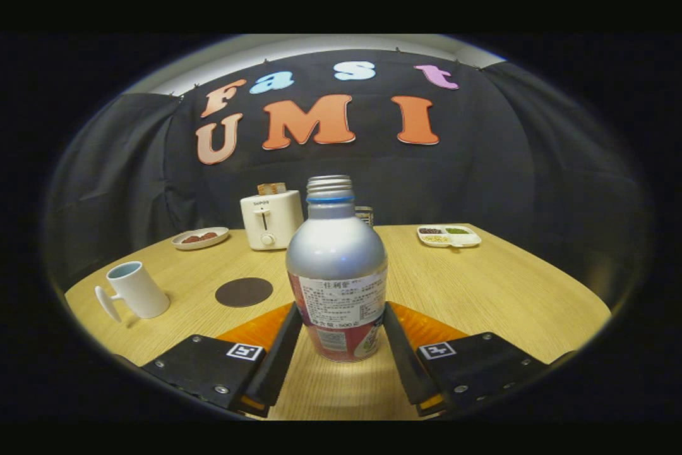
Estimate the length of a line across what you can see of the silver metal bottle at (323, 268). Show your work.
Real size ≈ 5.9 cm
Opposite edges: (287, 268), (386, 268)
Apparent size = 386 - 287 = 99 px
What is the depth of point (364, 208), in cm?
65.4
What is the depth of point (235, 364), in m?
0.06
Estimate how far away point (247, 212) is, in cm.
50.1
